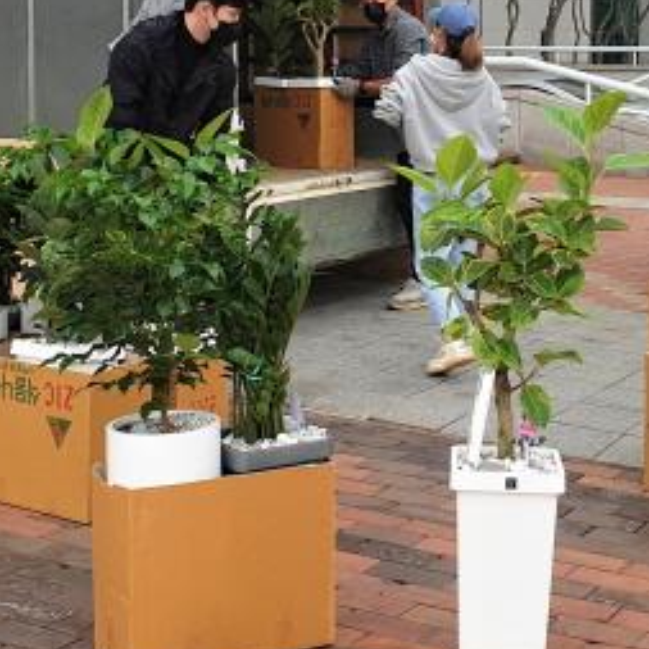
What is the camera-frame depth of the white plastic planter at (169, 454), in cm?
387.7
